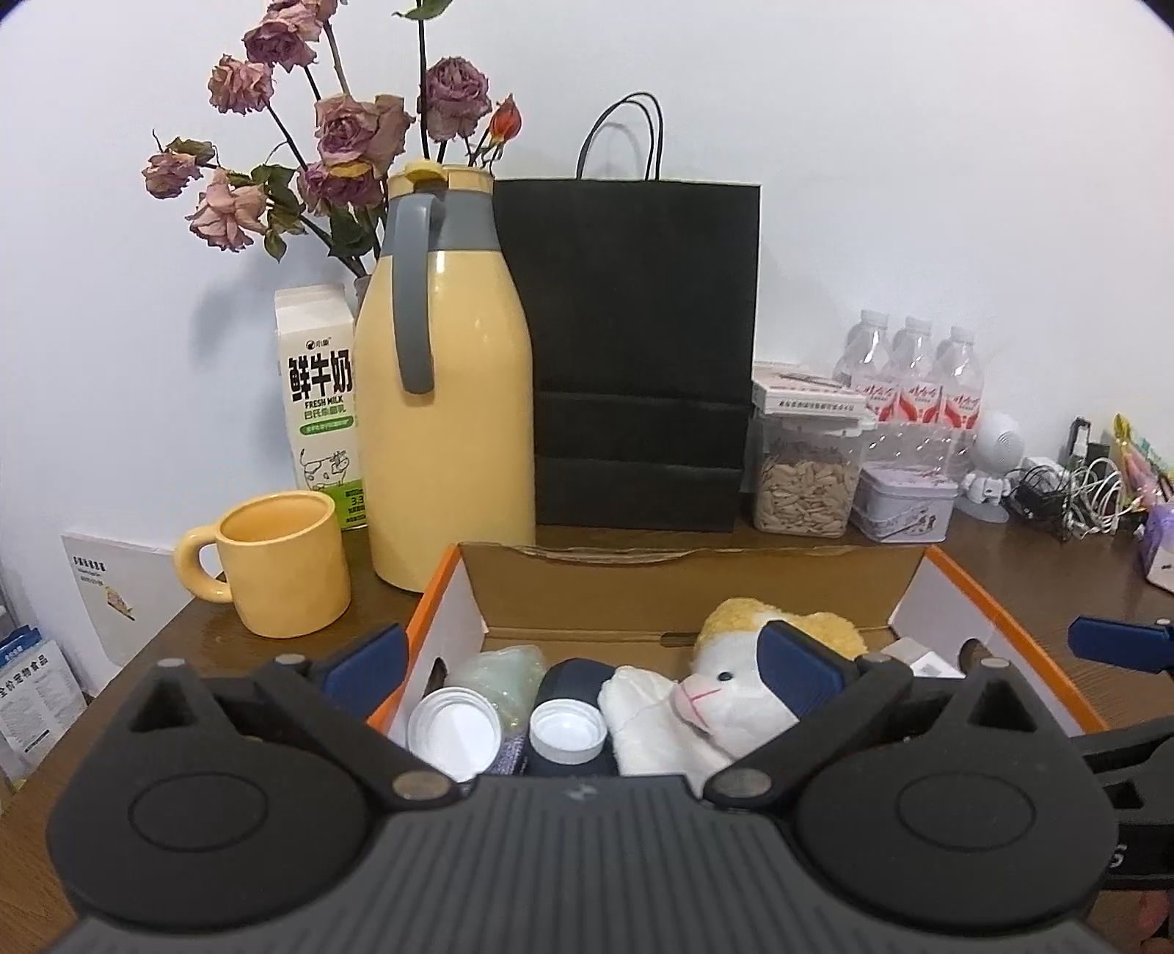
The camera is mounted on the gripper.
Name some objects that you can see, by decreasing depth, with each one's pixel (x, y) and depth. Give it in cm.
- plastic water bottle: [864, 359]; 54.2 cm
- black paper bag: [638, 298]; 46.2 cm
- milk carton: [315, 323]; 42.7 cm
- dried rose: [319, 188]; 35.6 cm
- dried rose: [166, 174]; 35.3 cm
- orange cardboard box: [646, 609]; 34.9 cm
- yellow thermos jug: [443, 359]; 34.1 cm
- dried rose: [224, 215]; 33.3 cm
- dried rose: [456, 92]; 33.2 cm
- yellow mug: [283, 561]; 32.1 cm
- dried rose: [348, 130]; 32.0 cm
- dried rose: [242, 87]; 31.9 cm
- dried rose: [505, 124]; 31.7 cm
- plush toy: [694, 727]; 22.2 cm
- white bottle cap: [456, 730]; 20.9 cm
- white bottle cap: [569, 732]; 19.4 cm

